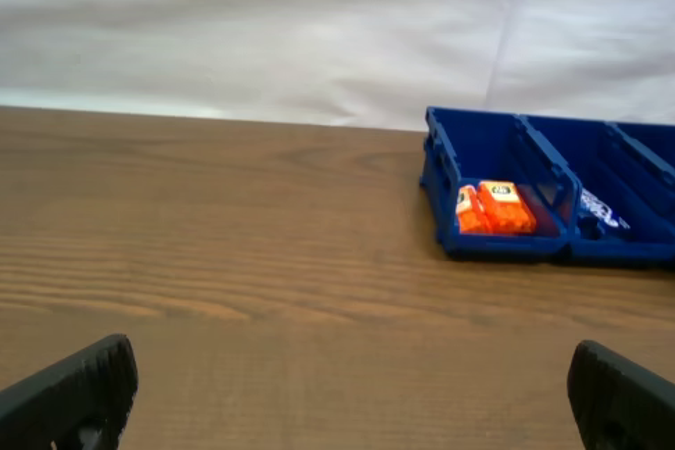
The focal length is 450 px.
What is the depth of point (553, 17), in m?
0.529
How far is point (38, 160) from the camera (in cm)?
47.8
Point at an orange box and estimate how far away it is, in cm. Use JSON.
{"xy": [511, 220], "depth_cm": 38.6}
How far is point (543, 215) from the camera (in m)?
0.380
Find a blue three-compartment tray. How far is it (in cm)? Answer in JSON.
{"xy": [656, 170], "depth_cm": 39.4}
